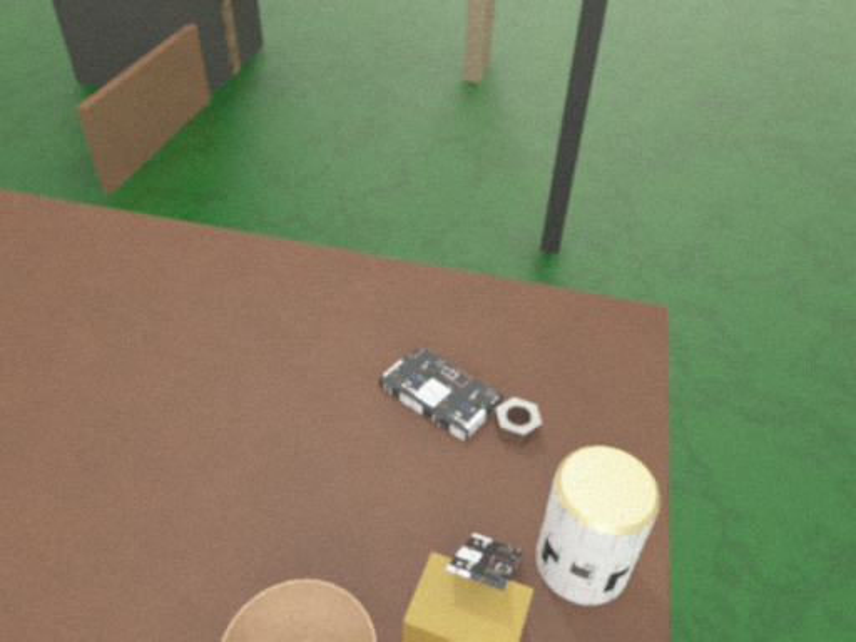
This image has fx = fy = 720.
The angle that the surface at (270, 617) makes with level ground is 70 deg.
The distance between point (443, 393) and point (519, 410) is 2.9 inches.
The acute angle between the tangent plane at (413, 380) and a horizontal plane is 0 deg.
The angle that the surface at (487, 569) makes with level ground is 45 deg.
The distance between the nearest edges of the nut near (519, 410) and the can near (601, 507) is 3.3 inches.
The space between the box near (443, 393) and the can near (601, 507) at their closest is 4.5 inches.
